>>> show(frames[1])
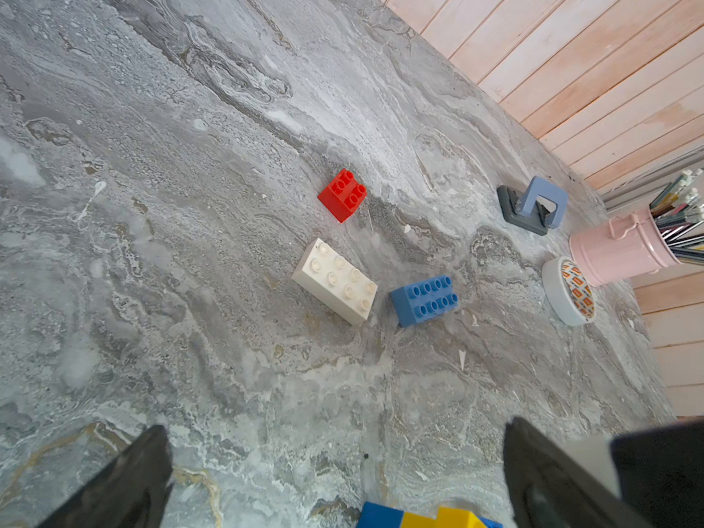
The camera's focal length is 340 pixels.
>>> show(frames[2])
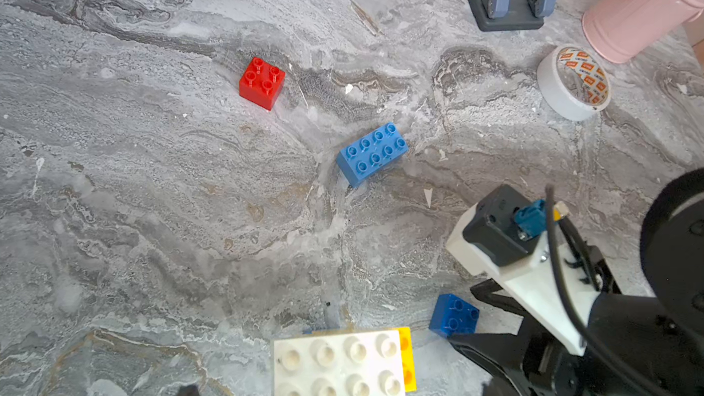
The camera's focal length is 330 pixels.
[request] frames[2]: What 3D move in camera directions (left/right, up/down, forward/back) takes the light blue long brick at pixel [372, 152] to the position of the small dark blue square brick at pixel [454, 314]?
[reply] right: 6.7 centimetres, down: 13.1 centimetres and back: 2.4 centimetres
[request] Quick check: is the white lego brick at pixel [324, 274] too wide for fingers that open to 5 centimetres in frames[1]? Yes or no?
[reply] no
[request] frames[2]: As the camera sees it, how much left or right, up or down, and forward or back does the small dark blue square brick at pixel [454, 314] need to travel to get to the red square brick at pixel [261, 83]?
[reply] left: 16.8 centimetres, up: 18.8 centimetres and forward: 1.6 centimetres
